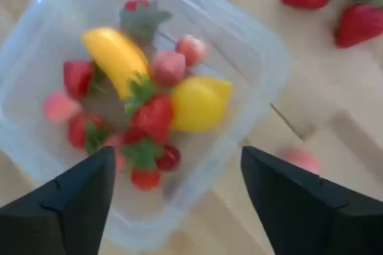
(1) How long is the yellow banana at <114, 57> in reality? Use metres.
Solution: 0.053 m end to end.
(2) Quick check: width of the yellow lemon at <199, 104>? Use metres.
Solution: I'd put it at 0.043 m.
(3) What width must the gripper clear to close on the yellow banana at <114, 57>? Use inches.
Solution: The yellow banana at <114, 57>: about 1.4 in.
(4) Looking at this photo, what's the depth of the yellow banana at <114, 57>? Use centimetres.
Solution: I'd say 20.6 cm.
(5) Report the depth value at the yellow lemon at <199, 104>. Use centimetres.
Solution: It's about 19.2 cm away.
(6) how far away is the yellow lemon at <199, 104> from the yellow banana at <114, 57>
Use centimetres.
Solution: Approximately 7.8 cm.
